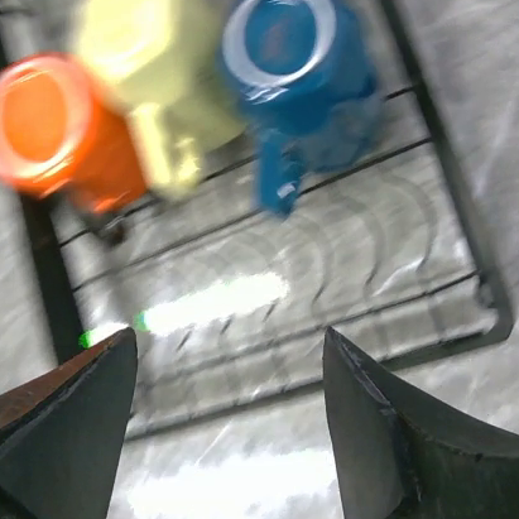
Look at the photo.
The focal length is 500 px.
the blue mug near (304, 76) from gripper fingertips: 14 centimeters
